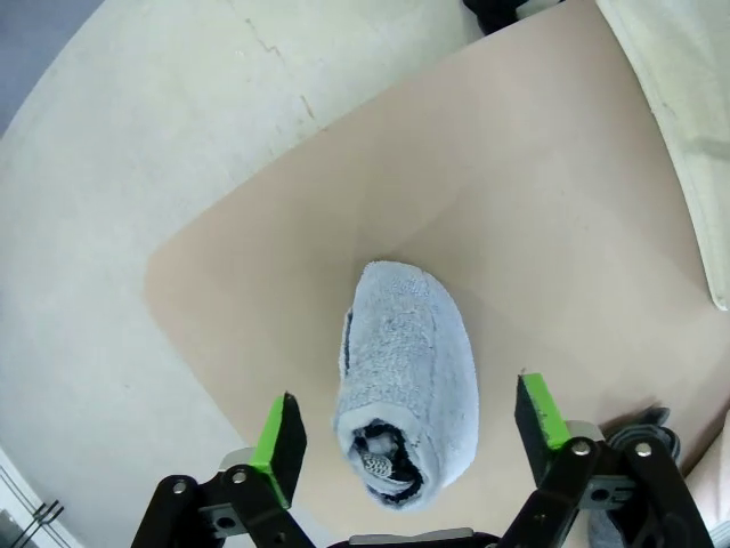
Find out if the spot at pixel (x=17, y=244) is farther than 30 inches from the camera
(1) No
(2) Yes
(2)
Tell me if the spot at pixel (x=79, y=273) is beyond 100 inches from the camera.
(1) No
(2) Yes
(1)
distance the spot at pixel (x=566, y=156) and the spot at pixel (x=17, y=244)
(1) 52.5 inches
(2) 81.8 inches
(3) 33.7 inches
(2)
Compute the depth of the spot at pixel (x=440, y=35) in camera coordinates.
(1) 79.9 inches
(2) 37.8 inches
(2)
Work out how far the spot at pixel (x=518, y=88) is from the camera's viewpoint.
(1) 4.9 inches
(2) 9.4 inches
(2)
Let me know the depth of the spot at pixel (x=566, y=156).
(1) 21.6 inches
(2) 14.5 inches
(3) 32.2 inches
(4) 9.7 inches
(4)
